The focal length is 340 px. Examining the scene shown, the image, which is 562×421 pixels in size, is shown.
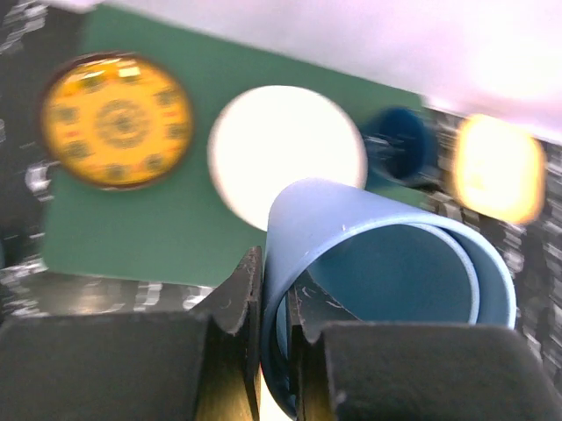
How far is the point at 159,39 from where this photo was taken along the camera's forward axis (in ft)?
1.28

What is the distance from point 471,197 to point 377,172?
0.21 metres

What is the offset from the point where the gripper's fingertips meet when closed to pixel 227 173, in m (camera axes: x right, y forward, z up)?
(-0.051, 0.186, 0.059)

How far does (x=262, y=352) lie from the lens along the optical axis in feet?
0.34

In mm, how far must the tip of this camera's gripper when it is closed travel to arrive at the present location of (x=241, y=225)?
253

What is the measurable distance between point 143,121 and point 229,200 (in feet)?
0.47

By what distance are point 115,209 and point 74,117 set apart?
10.4 centimetres

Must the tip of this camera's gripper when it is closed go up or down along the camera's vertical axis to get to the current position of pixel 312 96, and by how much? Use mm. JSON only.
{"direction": "up", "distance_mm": 144}

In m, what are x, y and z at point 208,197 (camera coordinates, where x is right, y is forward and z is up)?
(-0.084, 0.390, 0.018)

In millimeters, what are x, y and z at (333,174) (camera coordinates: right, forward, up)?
(55, 373, 43)

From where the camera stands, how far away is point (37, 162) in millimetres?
345

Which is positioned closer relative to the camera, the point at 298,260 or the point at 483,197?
the point at 298,260

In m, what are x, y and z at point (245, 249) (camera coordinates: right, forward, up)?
(-0.043, 0.397, -0.041)

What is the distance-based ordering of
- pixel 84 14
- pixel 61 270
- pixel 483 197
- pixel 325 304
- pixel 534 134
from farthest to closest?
pixel 534 134 > pixel 483 197 > pixel 84 14 > pixel 61 270 > pixel 325 304

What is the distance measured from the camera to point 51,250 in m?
0.34

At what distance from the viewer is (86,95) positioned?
35.9 centimetres

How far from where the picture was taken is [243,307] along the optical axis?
3.26 inches

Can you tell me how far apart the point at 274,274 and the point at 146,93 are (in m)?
0.34

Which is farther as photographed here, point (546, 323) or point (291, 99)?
point (546, 323)

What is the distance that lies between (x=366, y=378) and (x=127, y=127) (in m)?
0.39

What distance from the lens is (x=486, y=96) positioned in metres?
0.48

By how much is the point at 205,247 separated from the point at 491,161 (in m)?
0.44

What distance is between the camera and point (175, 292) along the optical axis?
0.37 metres

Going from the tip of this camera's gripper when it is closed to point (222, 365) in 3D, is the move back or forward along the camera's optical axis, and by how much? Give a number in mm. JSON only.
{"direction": "back", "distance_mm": 99}

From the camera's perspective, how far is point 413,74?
0.45 meters

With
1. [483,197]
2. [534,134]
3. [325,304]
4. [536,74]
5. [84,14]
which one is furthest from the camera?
[534,134]

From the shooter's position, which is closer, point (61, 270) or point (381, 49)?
point (61, 270)
